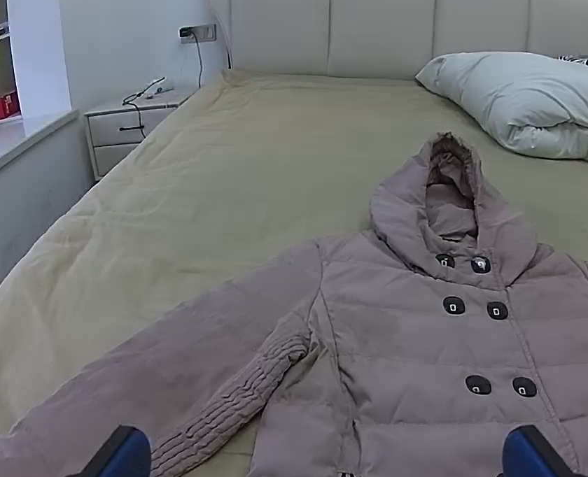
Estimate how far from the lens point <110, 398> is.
325mm.
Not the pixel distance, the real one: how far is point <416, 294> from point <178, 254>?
307mm.
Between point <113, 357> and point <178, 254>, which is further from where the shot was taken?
Point <178, 254>.
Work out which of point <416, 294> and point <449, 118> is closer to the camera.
Point <416, 294>.
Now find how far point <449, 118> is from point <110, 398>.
1234mm.
